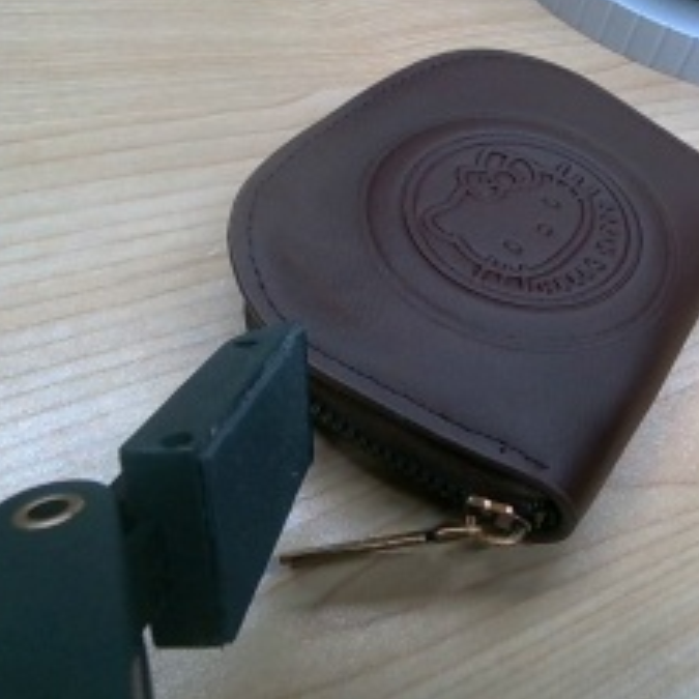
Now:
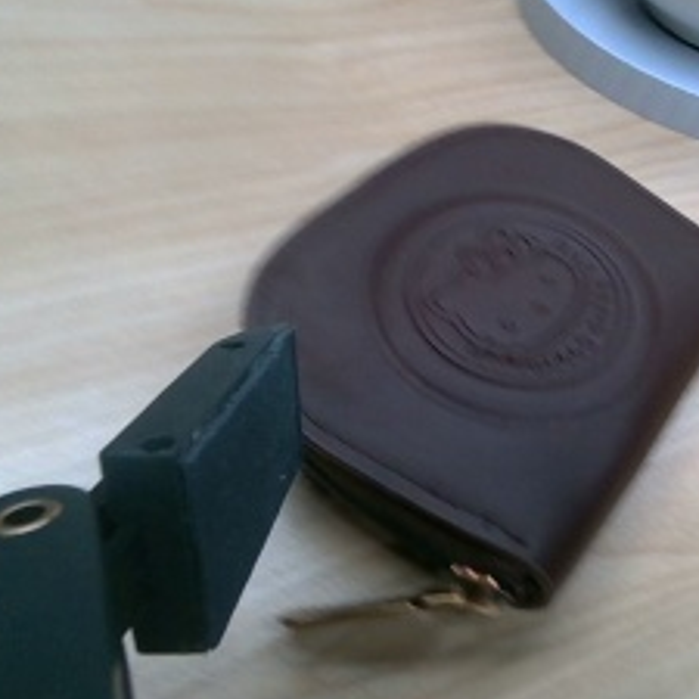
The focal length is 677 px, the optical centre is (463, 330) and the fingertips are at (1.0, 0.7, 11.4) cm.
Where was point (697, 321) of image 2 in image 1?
out of view
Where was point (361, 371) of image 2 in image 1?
[362, 293]
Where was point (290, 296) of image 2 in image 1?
[281, 220]
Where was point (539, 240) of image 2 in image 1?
[541, 165]
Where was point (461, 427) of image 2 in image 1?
[471, 349]
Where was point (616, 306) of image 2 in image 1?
[625, 230]
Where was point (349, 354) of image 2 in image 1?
[347, 276]
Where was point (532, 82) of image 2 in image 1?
[515, 22]
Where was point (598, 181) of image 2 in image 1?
[597, 108]
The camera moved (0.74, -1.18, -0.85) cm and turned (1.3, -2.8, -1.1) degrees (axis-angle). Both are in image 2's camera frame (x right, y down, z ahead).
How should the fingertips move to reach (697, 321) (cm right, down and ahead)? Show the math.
Same point in image 1: out of view, so can't triangulate
Estimated depth ≈ 15.1 cm
Right of the camera = (x − centre x) × depth ÷ focal length = (697 − 463) × 15.1 ÷ 677 = 5.2 cm
Down from the camera = (y − centre y) × depth ÷ focal length = (321 − 330) × 15.1 ÷ 677 = -0.2 cm
Offset = (right, down, depth) − fingertips = (5.2, -0.2, 15.1) − (1.0, 0.7, 11.4) = (4.2, -0.9, 3.7) cm
Would the fingertips close on that exact spot? no
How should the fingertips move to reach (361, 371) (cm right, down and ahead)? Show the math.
Same point in image 1: (362, 293)
Lens distortion: small
Corrected for the turn = (362, 293) rotated by (-1.3, 2.8, 1.1) degrees = (396, 307)
Parallax in y = 307 − 371 = -64 px
Pixels from centre = 307 − 330 = -23 px
Depth = (focal length × move down − pixels from centre × move ahead) ÷ parallax = (677 × (-1.18) − (-23) × (-0.85)) ÷ (-64) = (-798.86 − 19.55) ÷ (-64) = -818.41 ÷ (-64) = 12.8 cm
Right of the camera = (x − centre x) × depth ÷ focal length = (361 − 463) × 12.8 ÷ 677 = -1.9 cm
Down from the camera = (y − centre y) × depth ÷ focal length = (371 − 330) × 12.8 ÷ 677 = 0.8 cm
Offset = (right, down, depth) − fingertips = (-1.9, 0.8, 12.8) − (1.0, 0.7, 11.4) = (-2.9, 0.1, 1.4) cm
Would the fingertips close on that exact spot? maybe
